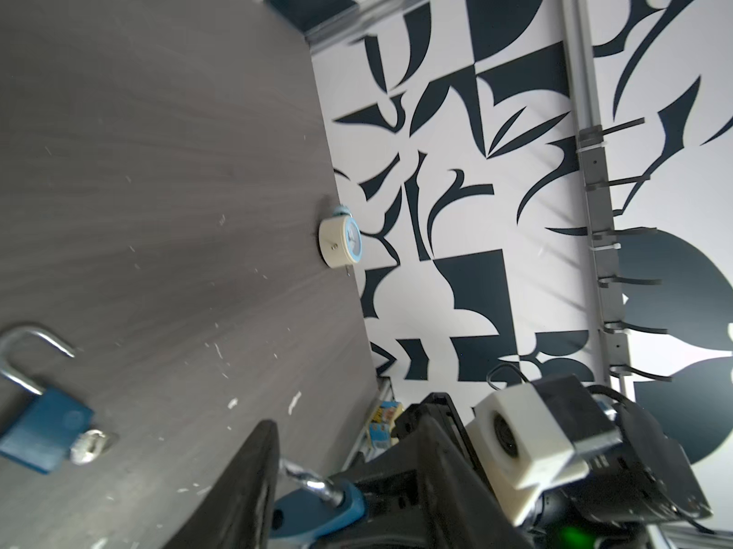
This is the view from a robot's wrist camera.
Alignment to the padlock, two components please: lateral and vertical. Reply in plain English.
Roughly 18.3cm left and 8.6cm down.
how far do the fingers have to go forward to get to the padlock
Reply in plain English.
6.1cm or so.
